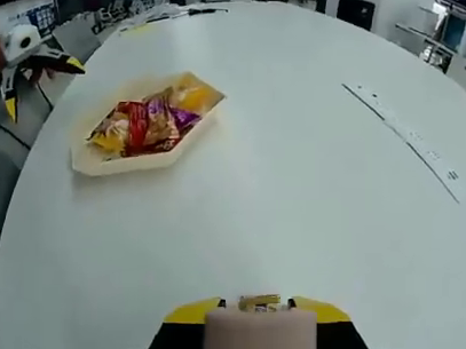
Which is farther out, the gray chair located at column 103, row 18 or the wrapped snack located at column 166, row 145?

gray chair

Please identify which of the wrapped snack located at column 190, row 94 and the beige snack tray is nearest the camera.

beige snack tray

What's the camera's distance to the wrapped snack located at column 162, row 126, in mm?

243

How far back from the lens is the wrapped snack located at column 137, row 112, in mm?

260

